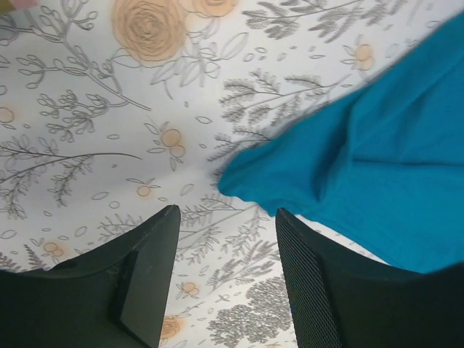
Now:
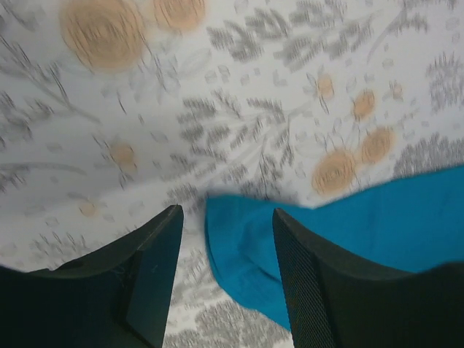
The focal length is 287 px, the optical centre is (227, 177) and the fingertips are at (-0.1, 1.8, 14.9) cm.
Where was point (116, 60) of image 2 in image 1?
[161, 51]
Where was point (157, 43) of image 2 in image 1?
[197, 31]
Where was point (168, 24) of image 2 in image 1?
[206, 11]
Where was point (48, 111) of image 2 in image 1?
[106, 104]
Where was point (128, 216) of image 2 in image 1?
[179, 196]
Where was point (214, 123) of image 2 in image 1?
[254, 103]
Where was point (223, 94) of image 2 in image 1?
[261, 74]
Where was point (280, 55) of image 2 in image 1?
[316, 29]
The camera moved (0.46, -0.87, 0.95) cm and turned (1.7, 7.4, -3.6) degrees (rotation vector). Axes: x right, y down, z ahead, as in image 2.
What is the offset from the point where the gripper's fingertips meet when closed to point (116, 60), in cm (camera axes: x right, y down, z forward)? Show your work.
In image 1: (161, 51)
Lens distortion: small
Without the rotation = (161, 51) rotated by (-1.7, -7.4, 3.6) degrees = (130, 51)
Shift in x = 130 − 116 = 14 px
Pixels from centre = 130 − 227 = -97 px
Depth = (focal length × move right − pixels from centre × move ahead) / shift = (287 × 0.46 − (-97) × 0.95) / 14 = (132.02 − (-92.15)) / 14 = 224.17 / 14 = 16.0 cm
Right of the camera = (x − centre x) × depth / focal length = (116 − 227) × 16.0 / 287 = -6.2 cm
Down from the camera = (y − centre y) × depth / focal length = (60 − 177) × 16.0 / 287 = -6.5 cm
From the fingertips = (right, down, depth) − fingertips = (-6.2, -6.5, 16.0) − (-0.1, 1.8, 14.9) = (-6.1, -8.3, 1.1) cm
Is that point where the fingertips would close? no
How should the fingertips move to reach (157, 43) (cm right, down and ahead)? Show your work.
In image 1: (197, 31)
Lens distortion: small
Without the rotation = (197, 31) rotated by (-1.7, -7.4, 3.6) degrees = (169, 36)
Shift in x = 169 − 157 = 12 px
Pixels from centre = 169 − 227 = -58 px
Depth = (focal length × move right − pixels from centre × move ahead) / shift = (287 × 0.46 − (-58) × 0.95) / 12 = (132.02 − (-55.1)) / 12 = 187.12 / 12 = 15.6 cm
Right of the camera ≈ -3.9 cm
Down from the camera ≈ -7.4 cm
From the fingertips = (right, down, depth) − fingertips = (-3.9, -7.4, 15.6) − (-0.1, 1.8, 14.9) = (-3.8, -9.2, 0.7) cm
Is that point where the fingertips would close? no
